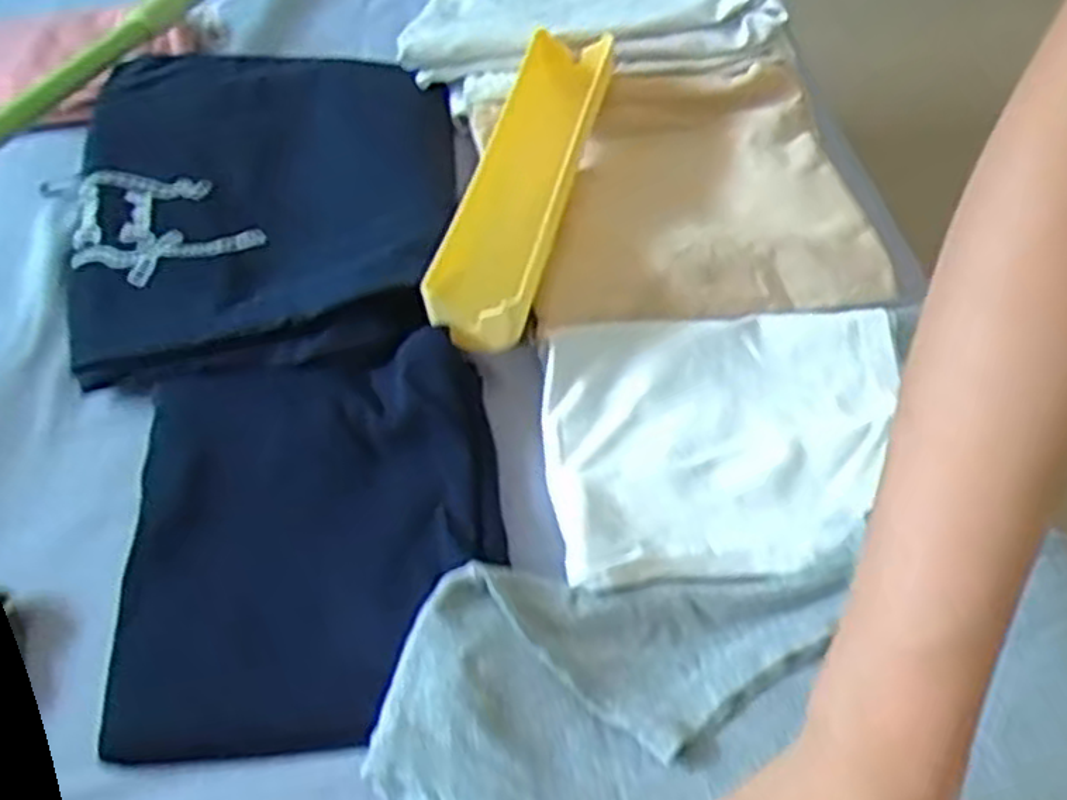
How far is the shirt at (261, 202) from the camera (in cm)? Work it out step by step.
Edges: (77, 215), (452, 215)
True size ≈ 24.0 cm
Apparent size = 452 - 77 = 375 px
Focal length ≈ 980 px
Distance from the camera = focal length * true size / apparent size = 980 * 24.0 / 375 = 62.7 cm
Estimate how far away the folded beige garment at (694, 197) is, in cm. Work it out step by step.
Edges: (540, 288), (897, 288)
True size ≈ 23.4 cm
Apparent size = 897 - 540 = 357 px
Distance from the camera = focal length * true size / apparent size = 980 * 23.4 / 357 = 64.2 cm
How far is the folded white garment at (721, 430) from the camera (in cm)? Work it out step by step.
Edges: (543, 448), (886, 448)
True size ≈ 18.9 cm
Apparent size = 886 - 543 = 343 px
Distance from the camera = focal length * true size / apparent size = 980 * 18.9 / 343 = 54.0 cm
